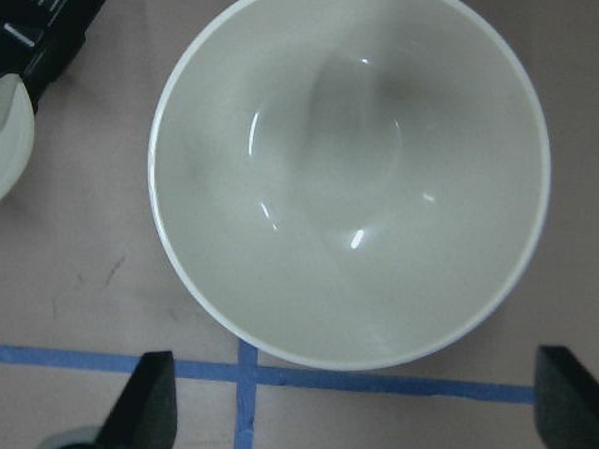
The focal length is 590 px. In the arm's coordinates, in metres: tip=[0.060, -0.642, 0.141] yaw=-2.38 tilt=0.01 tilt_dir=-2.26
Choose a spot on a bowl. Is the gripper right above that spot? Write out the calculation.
Bowl: at (348, 151)
Where the gripper would land: (330, 239)
Error right in the image ~ 0.010 m
Error up in the image ~ 0.043 m
Image right, in the arm's axes = (cos(yaw), sin(yaw)) = (cos(-2.38), sin(-2.38)) = (-0.724, -0.690)
Image up, in the arm's axes = (-sin(yaw), cos(yaw)) = (0.690, -0.724)
Move = error right * image right + error up * image up = 0.010 * (-0.724, -0.690) + 0.043 * (0.690, -0.724) = (0.022, -0.038) m
Target = tip + move = (0.060, -0.642) + (0.022, -0.038) = (0.082, -0.680) m
Length of the move = sqrt(0.022**2 + (-0.038)**2) = 0.044 m
Lined up (within 0.02 m)? 0.044 >= 0.02, so no
